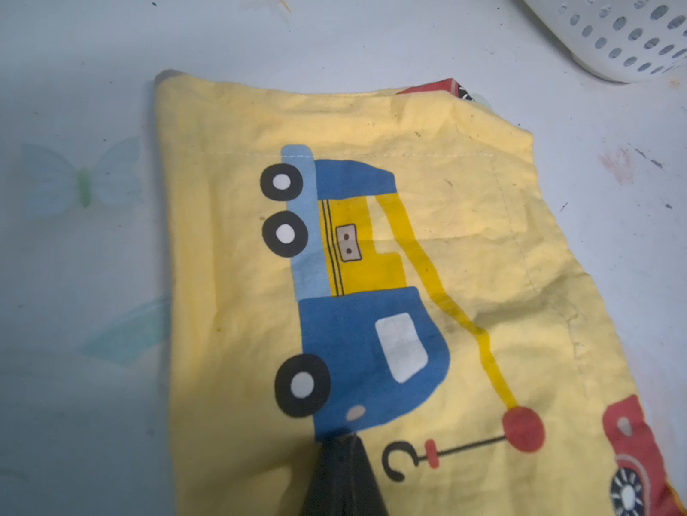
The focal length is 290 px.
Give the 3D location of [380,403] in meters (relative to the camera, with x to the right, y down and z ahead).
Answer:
(0.012, 0.046, 0.095)

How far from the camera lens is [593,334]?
12.3 centimetres

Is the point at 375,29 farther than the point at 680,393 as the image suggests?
Yes

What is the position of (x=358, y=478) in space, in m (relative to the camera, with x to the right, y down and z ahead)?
(0.004, 0.052, 0.069)

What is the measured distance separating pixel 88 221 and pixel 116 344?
1.73 inches

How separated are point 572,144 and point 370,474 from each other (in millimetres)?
212

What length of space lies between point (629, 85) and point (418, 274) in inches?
9.40

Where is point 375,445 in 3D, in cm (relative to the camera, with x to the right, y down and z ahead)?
(1.0, 5.8, 9.2)

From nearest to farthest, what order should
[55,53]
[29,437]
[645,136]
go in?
[29,437] < [55,53] < [645,136]

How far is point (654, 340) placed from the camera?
0.454ft

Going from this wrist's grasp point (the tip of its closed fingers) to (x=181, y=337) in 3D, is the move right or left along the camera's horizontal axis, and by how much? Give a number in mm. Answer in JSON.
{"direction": "left", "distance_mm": 54}

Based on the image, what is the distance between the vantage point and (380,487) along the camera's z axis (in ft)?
0.288

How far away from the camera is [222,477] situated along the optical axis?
8.4 centimetres

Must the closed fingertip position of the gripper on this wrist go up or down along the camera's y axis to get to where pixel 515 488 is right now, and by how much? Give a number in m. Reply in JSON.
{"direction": "down", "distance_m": 0.018}

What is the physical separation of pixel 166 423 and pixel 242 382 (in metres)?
0.026

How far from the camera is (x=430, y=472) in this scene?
9.2 cm

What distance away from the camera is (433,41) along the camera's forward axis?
0.621 ft

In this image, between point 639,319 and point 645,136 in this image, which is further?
point 645,136

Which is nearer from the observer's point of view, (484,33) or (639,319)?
(639,319)

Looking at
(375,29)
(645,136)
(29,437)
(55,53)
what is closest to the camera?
(29,437)

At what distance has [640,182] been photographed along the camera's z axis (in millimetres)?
185

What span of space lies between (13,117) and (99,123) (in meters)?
0.029

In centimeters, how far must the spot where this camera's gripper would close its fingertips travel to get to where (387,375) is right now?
2.4

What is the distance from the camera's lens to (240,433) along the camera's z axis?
0.087 m

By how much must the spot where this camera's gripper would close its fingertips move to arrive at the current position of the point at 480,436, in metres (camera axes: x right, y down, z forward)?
(0.049, 0.003, 0.006)

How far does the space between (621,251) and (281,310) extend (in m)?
0.184

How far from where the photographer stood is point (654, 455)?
0.362ft
